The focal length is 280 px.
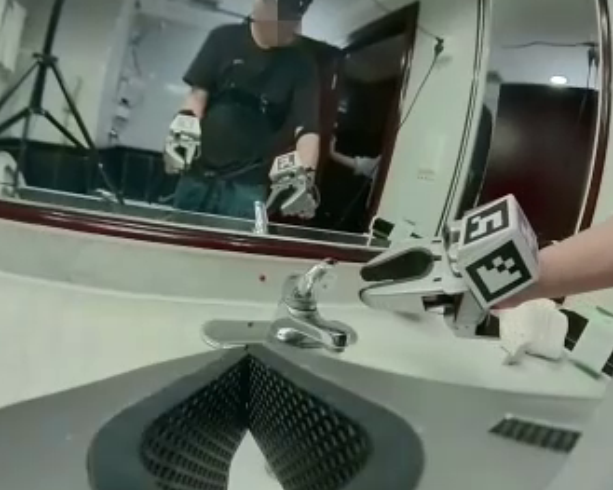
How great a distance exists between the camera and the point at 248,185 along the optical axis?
1.09m

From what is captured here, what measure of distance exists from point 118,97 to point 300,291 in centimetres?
215.6

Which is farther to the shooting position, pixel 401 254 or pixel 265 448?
pixel 401 254

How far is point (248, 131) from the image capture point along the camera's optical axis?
1.00 metres

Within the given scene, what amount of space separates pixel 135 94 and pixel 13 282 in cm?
203.5

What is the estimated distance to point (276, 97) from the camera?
1.00 meters

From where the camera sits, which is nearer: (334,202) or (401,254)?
(401,254)

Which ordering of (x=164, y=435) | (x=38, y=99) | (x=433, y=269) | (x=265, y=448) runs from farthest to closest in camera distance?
(x=38, y=99)
(x=433, y=269)
(x=265, y=448)
(x=164, y=435)

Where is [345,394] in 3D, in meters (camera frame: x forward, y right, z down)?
(0.083, 0.013, 0.045)

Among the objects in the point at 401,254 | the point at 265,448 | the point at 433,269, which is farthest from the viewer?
the point at 401,254

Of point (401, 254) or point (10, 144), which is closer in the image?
point (401, 254)

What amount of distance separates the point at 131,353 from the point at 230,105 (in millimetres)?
915

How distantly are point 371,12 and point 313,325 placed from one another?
1.87 m

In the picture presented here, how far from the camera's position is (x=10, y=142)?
1000 millimetres

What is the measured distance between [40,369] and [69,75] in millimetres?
1779

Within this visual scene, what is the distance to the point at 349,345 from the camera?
487 mm

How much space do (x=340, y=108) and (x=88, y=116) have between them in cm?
168.4

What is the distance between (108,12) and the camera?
41.73 inches

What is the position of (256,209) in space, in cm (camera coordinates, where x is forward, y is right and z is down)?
(61.8, -11.1, -7.9)

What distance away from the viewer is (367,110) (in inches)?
64.90

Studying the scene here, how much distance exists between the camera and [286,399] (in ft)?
0.30

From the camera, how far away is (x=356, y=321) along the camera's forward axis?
1.875 ft

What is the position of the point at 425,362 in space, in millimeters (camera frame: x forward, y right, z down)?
(495, 216, 210)
